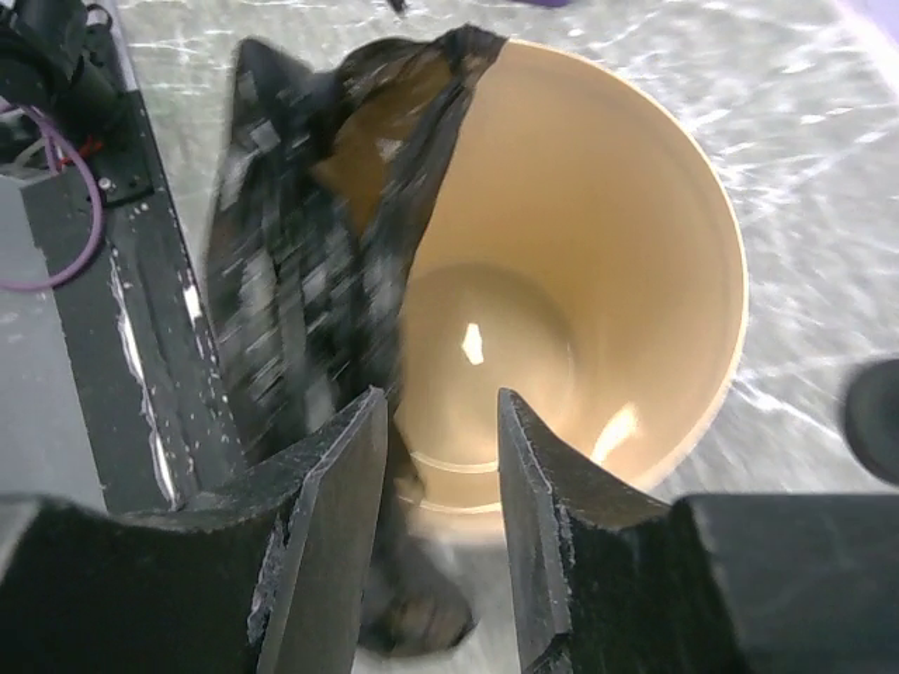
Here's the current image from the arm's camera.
Input: Would the trash bag at column 339, row 155 remain out ahead of the end effector after it moves 20 cm forward? Write 1 for yes and 0 for no.
Output: 0
Input: How far should you strafe to line up with the trash bag at column 339, row 155? Answer in cm.
Output: Something like 4.7 cm to the left.
